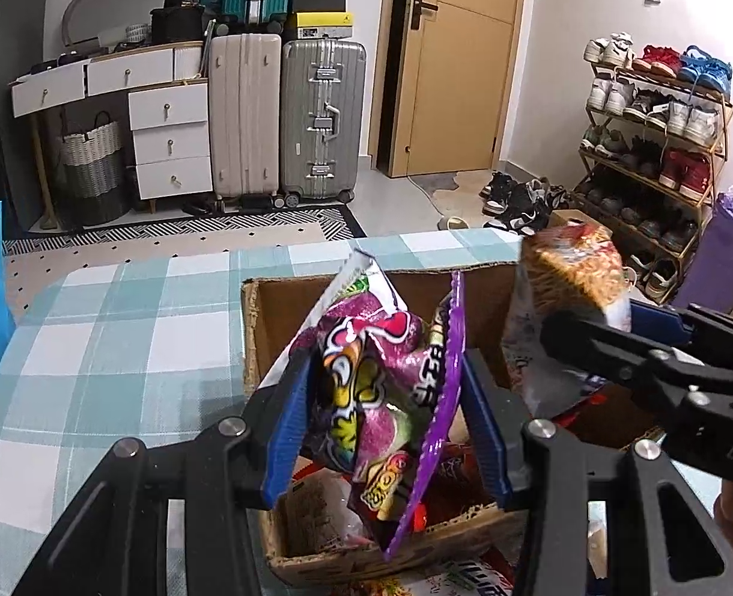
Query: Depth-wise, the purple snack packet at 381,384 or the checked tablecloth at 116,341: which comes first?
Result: the purple snack packet
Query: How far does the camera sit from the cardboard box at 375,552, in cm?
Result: 10.7 cm
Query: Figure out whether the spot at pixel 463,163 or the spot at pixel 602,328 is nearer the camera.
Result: the spot at pixel 602,328
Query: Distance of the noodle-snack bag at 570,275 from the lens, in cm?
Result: 12.5 cm
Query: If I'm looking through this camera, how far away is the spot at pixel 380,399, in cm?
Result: 11.2 cm
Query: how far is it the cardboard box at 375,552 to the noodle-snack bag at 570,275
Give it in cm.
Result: 12.4 cm
